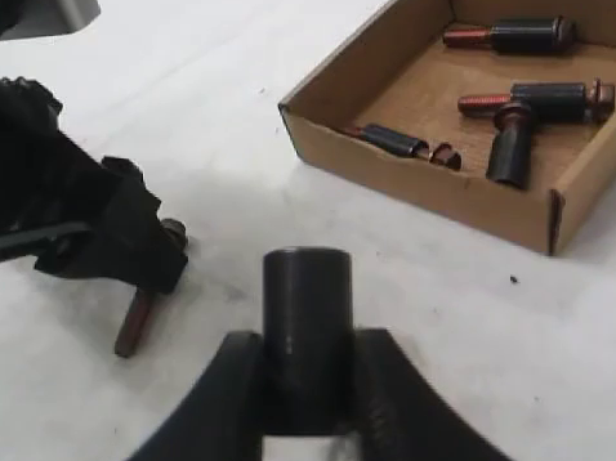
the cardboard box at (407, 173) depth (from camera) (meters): 0.292
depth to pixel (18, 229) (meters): 0.243
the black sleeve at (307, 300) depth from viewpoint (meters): 0.116
